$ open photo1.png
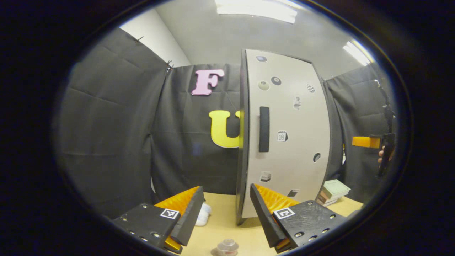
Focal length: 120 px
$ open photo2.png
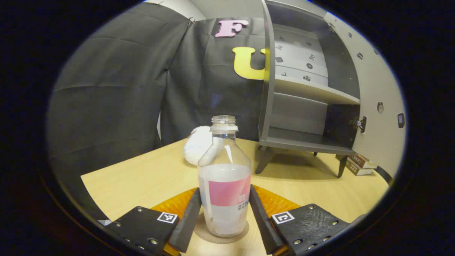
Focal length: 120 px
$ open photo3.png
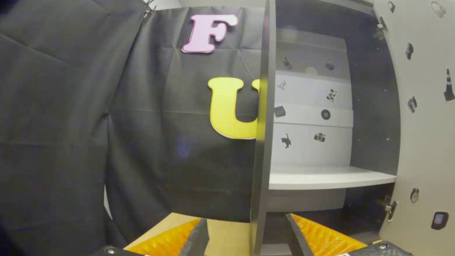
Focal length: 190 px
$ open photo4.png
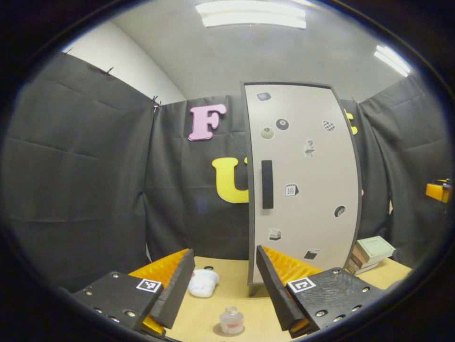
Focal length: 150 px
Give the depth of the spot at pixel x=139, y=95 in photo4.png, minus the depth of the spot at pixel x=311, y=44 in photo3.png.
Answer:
34.4 centimeters
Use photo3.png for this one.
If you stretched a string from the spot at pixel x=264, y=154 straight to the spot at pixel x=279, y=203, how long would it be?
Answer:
about 35.2 centimeters
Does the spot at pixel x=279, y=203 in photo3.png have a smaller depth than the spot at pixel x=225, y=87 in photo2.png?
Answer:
yes
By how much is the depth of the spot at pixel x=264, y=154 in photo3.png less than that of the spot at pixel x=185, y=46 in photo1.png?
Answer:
136.1 centimeters
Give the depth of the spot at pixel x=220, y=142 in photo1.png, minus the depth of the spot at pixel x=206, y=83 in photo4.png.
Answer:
-142.2 centimeters
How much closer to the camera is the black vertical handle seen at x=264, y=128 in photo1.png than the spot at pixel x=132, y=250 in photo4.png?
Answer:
36.9 centimeters
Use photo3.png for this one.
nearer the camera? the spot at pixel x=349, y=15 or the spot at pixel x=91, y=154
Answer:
the spot at pixel x=349, y=15
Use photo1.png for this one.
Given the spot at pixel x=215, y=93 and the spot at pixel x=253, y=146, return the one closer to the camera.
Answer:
the spot at pixel x=253, y=146
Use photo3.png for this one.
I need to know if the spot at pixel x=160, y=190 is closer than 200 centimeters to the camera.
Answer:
yes
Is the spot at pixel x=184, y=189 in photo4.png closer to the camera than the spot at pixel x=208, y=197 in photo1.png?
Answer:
no
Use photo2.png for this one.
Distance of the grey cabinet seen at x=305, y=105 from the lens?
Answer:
about 50.1 centimeters
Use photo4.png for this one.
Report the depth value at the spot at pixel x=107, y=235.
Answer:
about 60.0 centimeters
